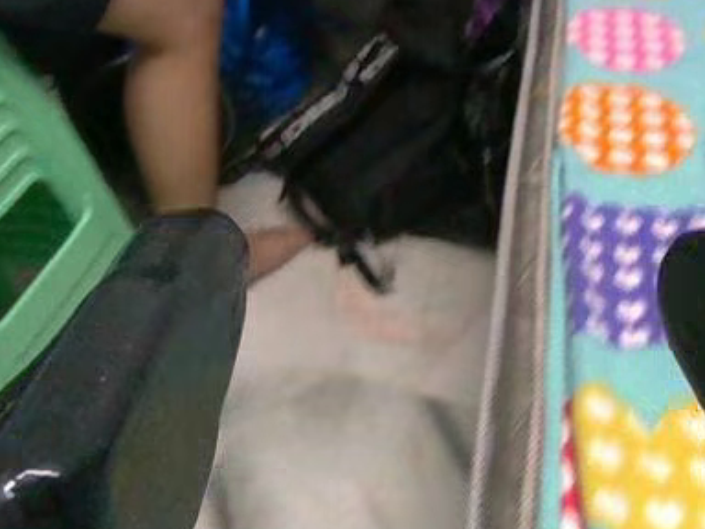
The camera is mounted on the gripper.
Q: What distance separates point (122, 122) from the camera (centimetres)? Just the number.
A: 96.0
Q: Assess if point (57, 105) is at a larger distance from the camera than point (335, 285).
A: Nope.
Q: Could you check if point (575, 149) is closer to the camera than 30cm?
A: Nope.
